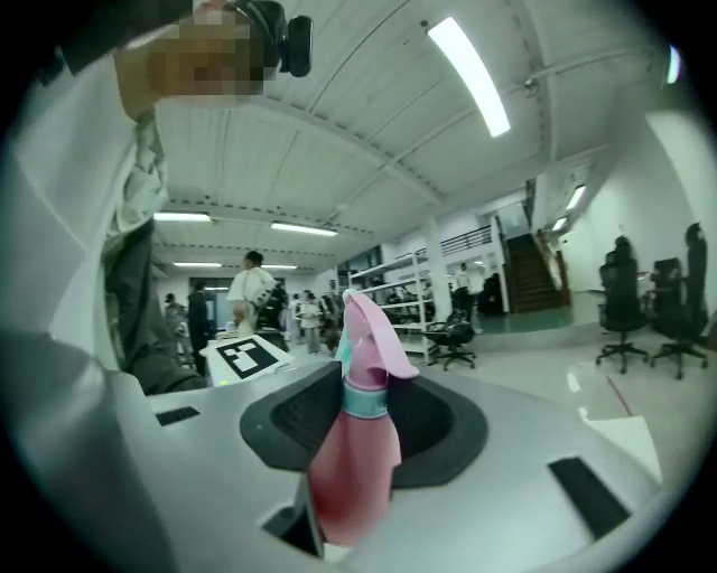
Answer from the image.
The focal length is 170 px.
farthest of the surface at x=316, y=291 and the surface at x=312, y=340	surface at x=316, y=291
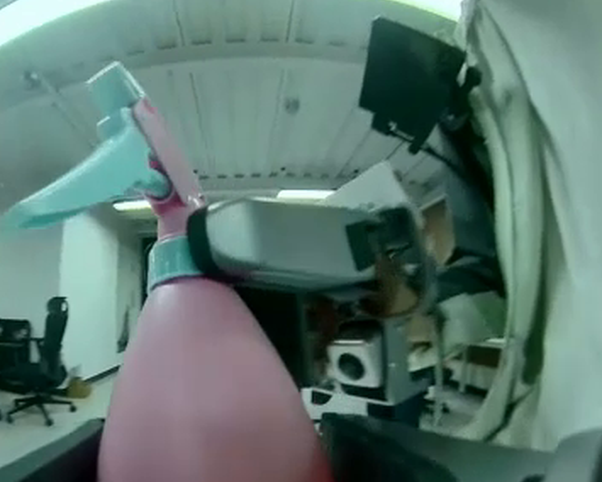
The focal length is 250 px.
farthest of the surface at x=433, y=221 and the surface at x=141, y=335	surface at x=433, y=221
